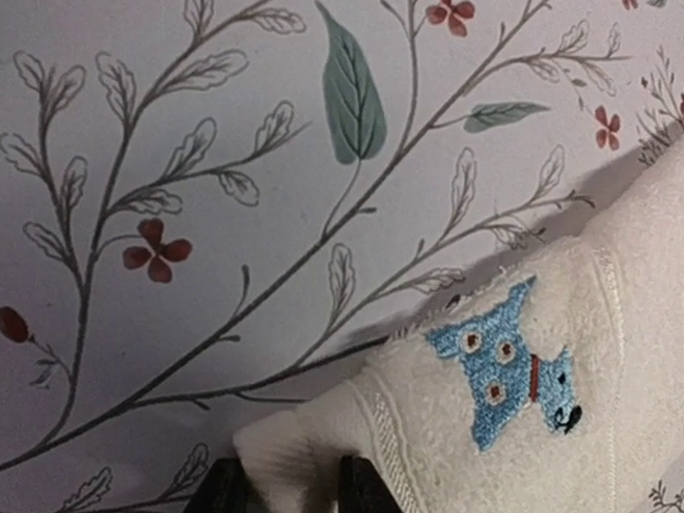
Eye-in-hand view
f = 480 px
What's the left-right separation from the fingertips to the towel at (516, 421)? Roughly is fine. 6 centimetres to the right.
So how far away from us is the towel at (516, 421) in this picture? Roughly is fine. 11 centimetres.
